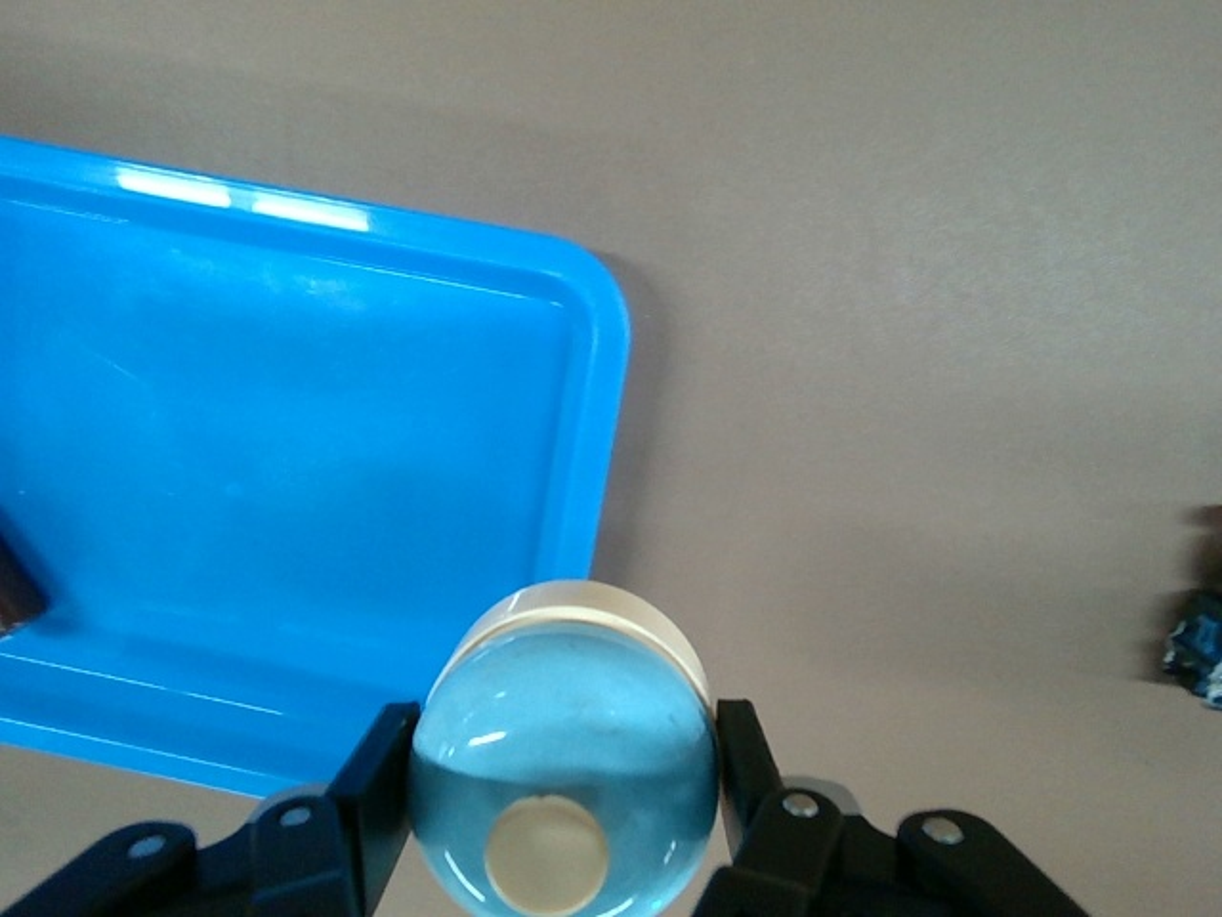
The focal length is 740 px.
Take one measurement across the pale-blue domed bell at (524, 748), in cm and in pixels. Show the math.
Real size: about 5.5 cm
Edge pixels: (413, 748), (715, 748)
Size in the image = 715 - 413 = 302 px
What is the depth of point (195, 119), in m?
0.30
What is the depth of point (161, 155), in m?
0.30
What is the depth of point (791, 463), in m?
0.31
